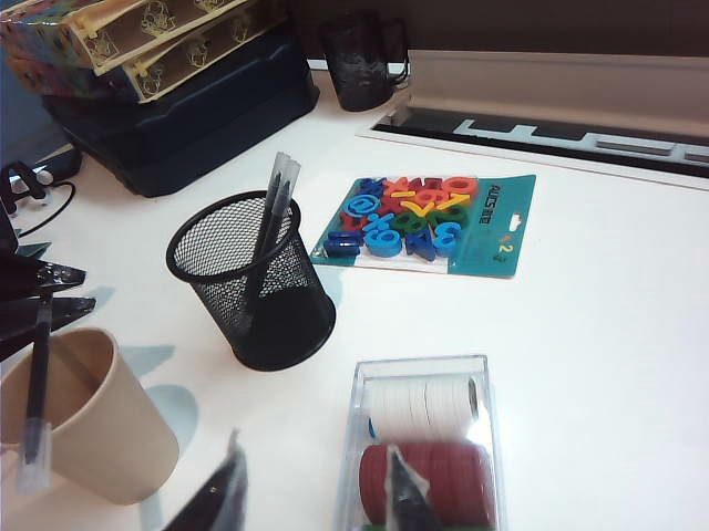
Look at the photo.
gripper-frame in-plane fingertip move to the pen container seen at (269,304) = Left 54 millimeters, down 111 millimeters.
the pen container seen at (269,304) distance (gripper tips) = 236 millimeters.
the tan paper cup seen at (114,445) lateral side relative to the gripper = Left.
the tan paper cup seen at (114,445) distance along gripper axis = 117 millimeters.
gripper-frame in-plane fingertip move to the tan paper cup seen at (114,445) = Left 126 millimeters, down 145 millimeters.
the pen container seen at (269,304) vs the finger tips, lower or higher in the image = Higher.
